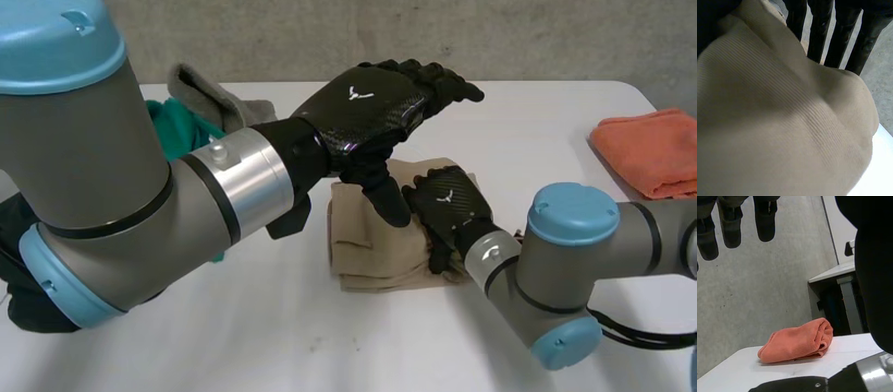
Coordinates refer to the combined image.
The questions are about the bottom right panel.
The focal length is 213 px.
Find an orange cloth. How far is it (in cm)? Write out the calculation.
Pixel: (798, 340)
Edge pixels: (758, 356), (833, 333)
Span in the image = √((833 - 758)² + (356 - 333)²) = 78 px
True span ≈ 24.7 cm
Distance = focal length × true span / span in the image = 213 × 24.7 / 78 = 67.4 cm
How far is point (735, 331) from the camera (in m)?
0.96
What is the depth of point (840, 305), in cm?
188.9
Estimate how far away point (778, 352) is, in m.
0.64
